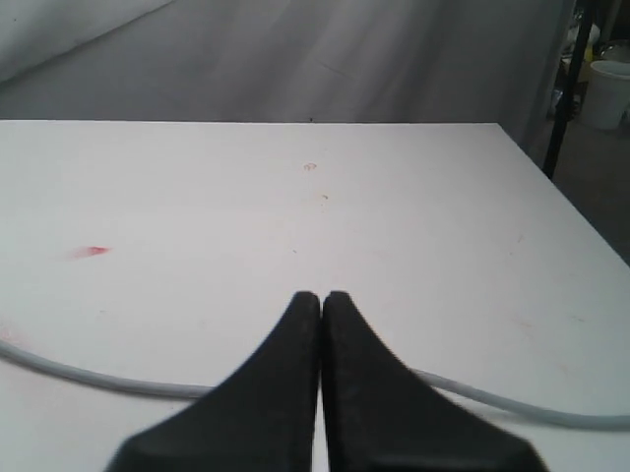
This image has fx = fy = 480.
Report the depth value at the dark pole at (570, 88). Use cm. 91.1 centimetres
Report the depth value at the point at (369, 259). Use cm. 42.8 centimetres
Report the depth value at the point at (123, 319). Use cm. 36.0 centimetres
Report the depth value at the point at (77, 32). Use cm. 82.8 centimetres
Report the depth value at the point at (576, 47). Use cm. 88.0 centimetres
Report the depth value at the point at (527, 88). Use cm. 96.4 centimetres
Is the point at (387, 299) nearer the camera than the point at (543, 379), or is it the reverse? the point at (543, 379)
